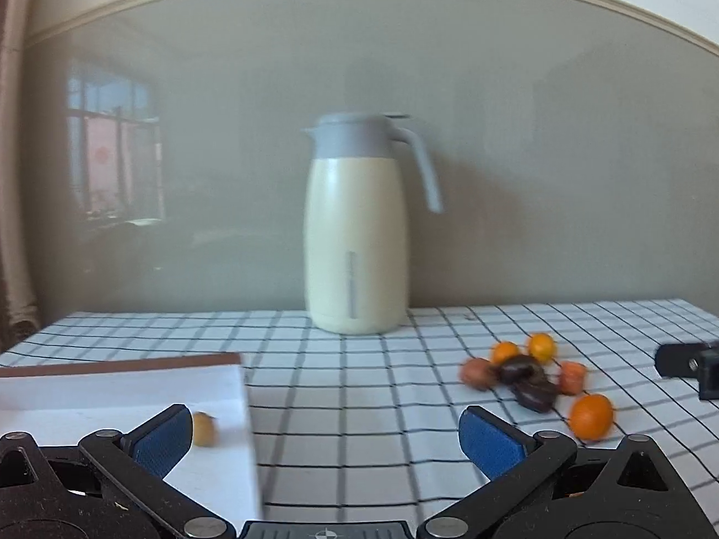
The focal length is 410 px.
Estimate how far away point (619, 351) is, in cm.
41.4
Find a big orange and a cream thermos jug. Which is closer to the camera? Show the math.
Big orange: at (591, 417), depth ≈ 25.9 cm
Cream thermos jug: at (355, 208), depth ≈ 46.8 cm
Depths: 25.9 < 46.8
Closer: big orange
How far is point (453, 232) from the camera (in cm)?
60.0
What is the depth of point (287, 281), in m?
0.633
